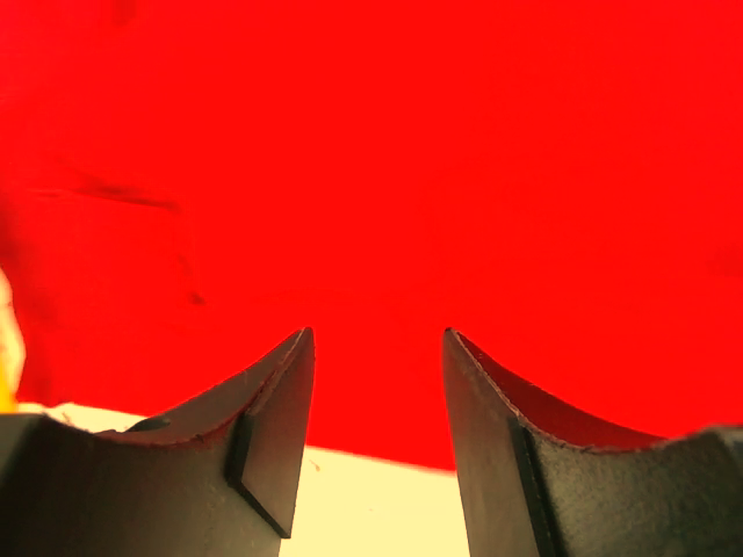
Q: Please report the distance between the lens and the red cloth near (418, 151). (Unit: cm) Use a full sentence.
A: Measured from the camera, the red cloth near (418, 151) is 23.4 centimetres away.
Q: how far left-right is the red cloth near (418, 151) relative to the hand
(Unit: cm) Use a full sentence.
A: The side-to-side move that centers the gripper on the red cloth near (418, 151) is 2.1 centimetres right.
